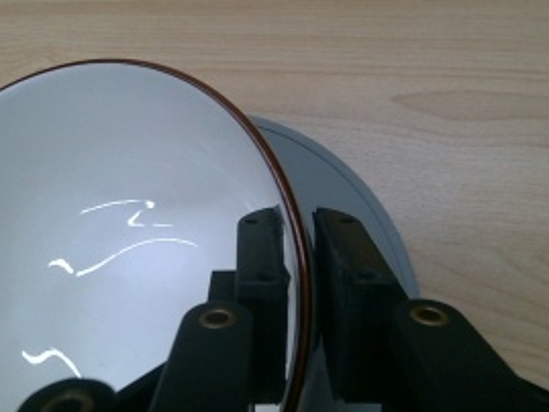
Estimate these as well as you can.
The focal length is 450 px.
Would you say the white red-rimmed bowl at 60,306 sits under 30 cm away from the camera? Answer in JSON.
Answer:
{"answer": true}
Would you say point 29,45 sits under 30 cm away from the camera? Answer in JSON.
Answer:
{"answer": true}
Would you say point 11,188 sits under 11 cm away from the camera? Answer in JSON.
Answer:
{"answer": false}
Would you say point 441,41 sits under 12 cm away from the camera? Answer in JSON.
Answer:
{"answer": false}
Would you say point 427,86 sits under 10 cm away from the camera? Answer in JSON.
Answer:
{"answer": false}
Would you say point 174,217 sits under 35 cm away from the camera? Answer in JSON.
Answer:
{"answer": true}
